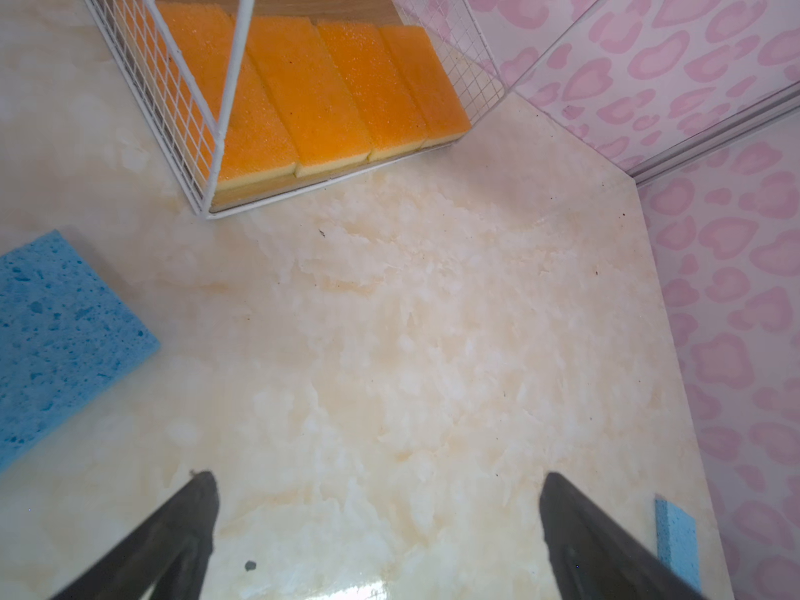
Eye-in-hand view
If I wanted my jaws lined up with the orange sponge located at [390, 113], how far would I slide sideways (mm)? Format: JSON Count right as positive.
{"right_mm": 16}
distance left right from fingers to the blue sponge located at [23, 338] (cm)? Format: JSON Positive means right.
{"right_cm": -16.7}
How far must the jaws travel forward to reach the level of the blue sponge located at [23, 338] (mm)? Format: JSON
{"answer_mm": 76}
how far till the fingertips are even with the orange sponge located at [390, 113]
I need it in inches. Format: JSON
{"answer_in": 11.2}
